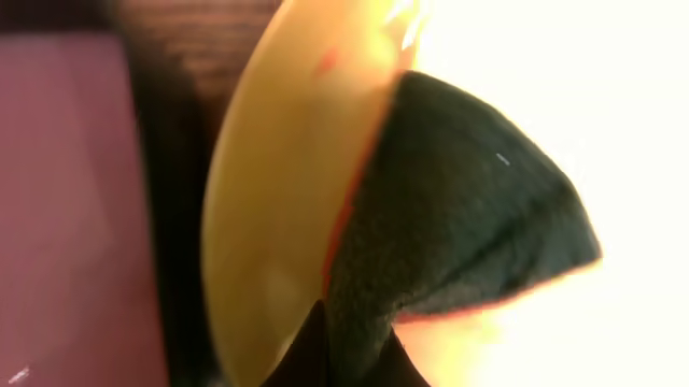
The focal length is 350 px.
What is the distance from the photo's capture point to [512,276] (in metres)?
0.10

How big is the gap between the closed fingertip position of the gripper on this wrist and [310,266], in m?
0.02

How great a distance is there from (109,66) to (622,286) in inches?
6.21

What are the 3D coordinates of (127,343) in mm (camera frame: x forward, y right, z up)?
(98, -62, -42)

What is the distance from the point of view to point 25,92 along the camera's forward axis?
0.09 metres

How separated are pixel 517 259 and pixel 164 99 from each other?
108 millimetres

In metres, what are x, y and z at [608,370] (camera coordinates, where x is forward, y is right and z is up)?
(0.111, 0.084, -0.056)

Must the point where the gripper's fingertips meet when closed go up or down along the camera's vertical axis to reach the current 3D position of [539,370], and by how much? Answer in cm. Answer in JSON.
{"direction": "down", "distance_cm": 2.3}

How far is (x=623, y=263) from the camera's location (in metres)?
0.10

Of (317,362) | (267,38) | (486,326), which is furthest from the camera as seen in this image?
(486,326)

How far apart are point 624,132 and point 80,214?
15.0cm

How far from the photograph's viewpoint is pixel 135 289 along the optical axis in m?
0.10

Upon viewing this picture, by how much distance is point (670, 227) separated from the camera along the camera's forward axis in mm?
101

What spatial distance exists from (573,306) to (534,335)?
15 millimetres

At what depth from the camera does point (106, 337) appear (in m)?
0.10

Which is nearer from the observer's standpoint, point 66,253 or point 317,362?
point 317,362

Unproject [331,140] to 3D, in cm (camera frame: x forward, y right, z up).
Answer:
(9.5, -0.4, 1.5)

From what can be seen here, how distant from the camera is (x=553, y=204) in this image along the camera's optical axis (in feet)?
0.33

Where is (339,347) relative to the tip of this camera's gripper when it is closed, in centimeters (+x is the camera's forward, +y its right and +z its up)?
(-2.6, 0.0, 0.3)

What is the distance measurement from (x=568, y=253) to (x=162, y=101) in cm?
12.3

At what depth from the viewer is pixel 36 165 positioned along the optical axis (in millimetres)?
91

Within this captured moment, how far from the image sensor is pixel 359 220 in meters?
0.10

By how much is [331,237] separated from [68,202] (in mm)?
71

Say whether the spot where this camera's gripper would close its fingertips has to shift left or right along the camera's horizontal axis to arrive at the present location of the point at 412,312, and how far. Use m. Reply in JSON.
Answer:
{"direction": "right", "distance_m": 0.020}

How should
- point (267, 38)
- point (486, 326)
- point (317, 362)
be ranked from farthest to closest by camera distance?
point (486, 326) → point (267, 38) → point (317, 362)

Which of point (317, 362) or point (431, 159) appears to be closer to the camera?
point (317, 362)
